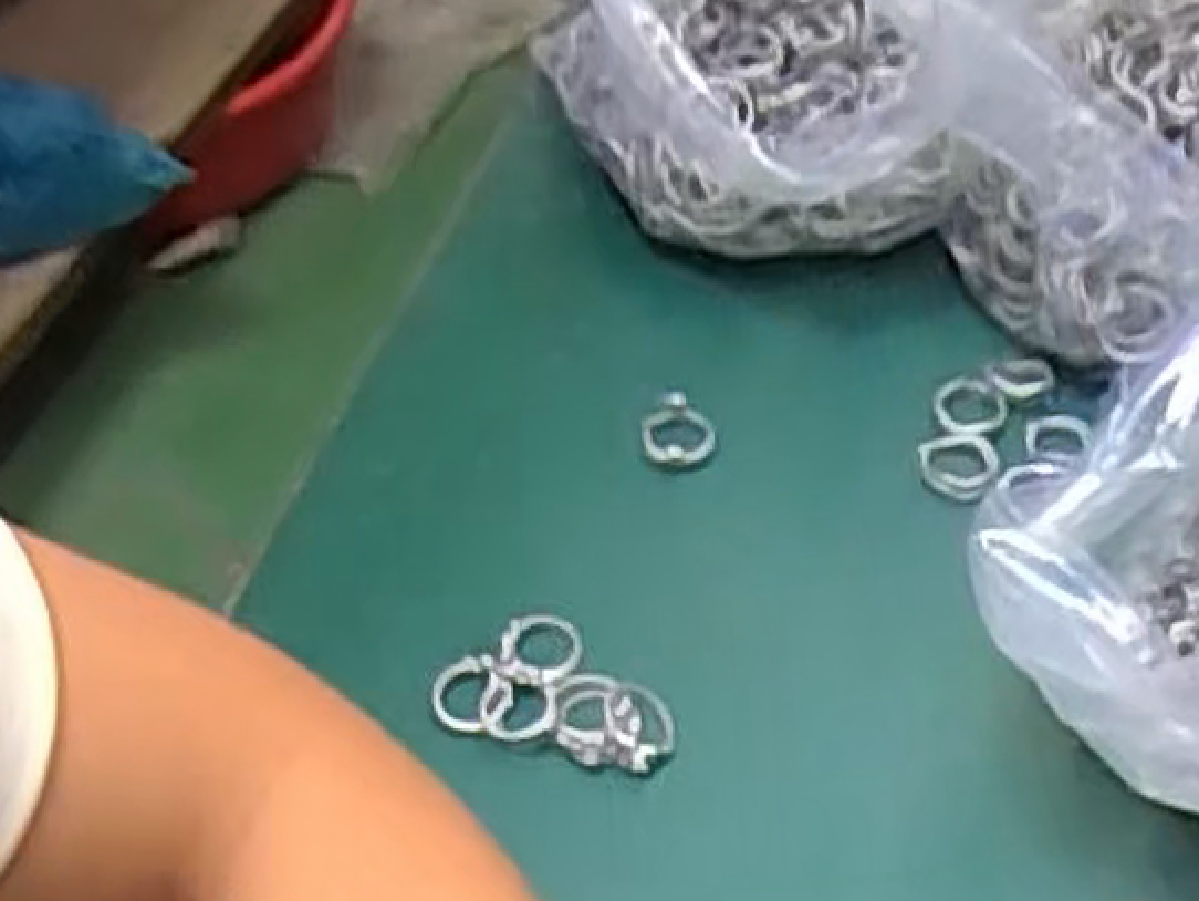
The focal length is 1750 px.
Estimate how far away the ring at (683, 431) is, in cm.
50.6
